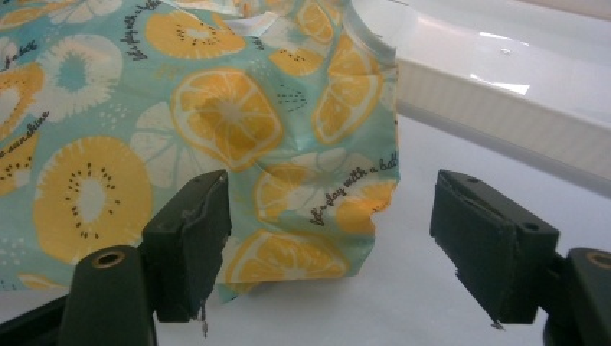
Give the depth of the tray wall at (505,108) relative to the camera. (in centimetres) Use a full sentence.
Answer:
In camera coordinates, the tray wall at (505,108) has a depth of 19.5 cm.
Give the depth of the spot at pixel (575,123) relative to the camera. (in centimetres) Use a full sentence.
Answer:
In camera coordinates, the spot at pixel (575,123) has a depth of 17.9 cm.
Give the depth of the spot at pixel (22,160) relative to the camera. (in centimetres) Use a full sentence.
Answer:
In camera coordinates, the spot at pixel (22,160) has a depth of 12.3 cm.
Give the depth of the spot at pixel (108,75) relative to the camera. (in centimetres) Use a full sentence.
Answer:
In camera coordinates, the spot at pixel (108,75) has a depth of 13.1 cm.
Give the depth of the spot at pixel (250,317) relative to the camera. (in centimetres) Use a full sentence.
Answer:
In camera coordinates, the spot at pixel (250,317) has a depth of 16.0 cm.
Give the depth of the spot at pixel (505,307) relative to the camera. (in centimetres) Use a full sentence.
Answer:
In camera coordinates, the spot at pixel (505,307) has a depth of 7.0 cm.
